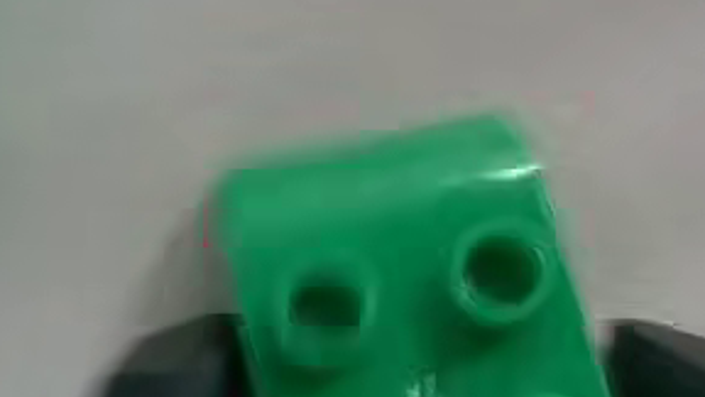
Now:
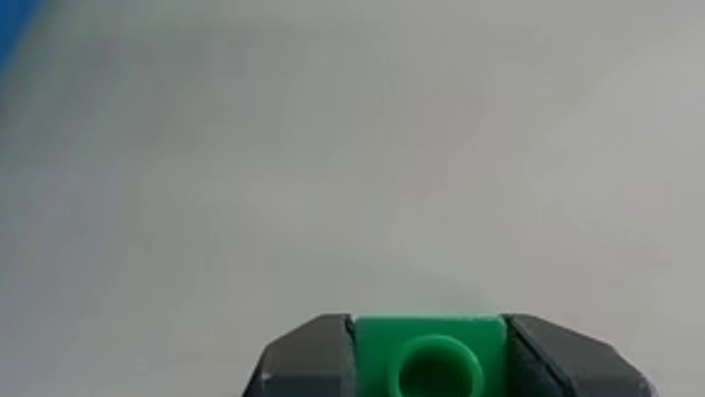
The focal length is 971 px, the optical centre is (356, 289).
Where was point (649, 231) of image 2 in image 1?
out of view
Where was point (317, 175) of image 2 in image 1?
out of view
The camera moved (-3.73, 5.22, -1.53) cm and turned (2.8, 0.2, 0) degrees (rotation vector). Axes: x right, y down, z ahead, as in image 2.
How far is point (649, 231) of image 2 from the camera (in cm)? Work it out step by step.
In image 1: out of view, so can't triangulate
Depth ≈ 11.4 cm
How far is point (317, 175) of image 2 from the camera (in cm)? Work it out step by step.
In image 1: out of view, so can't triangulate
Depth ≈ 11.6 cm
